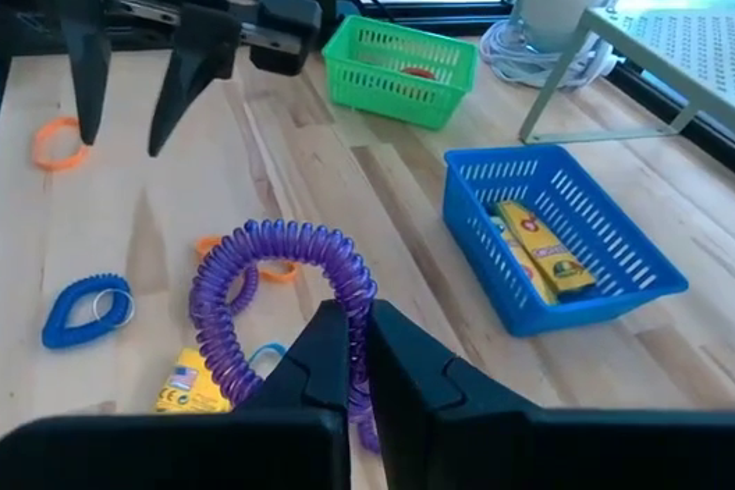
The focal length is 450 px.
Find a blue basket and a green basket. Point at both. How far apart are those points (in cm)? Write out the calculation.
Blue basket: at (535, 176), depth ≈ 39.0 cm
Green basket: at (373, 49), depth ≈ 53.6 cm
Gap in the image plane ≈ 21.0 cm
Depth gap = 53.6 − 39.0 = 14.6 cm
Total distance = √(gap in the image plane² + depth gap²) = √(21.0² + 14.6²) = 25.6 cm
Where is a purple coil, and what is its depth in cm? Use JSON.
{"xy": [293, 241], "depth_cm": 11.0}
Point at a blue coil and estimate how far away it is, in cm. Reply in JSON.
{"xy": [61, 336], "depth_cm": 27.1}
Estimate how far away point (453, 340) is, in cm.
30.9
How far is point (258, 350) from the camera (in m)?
0.286
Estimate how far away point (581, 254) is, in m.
0.357
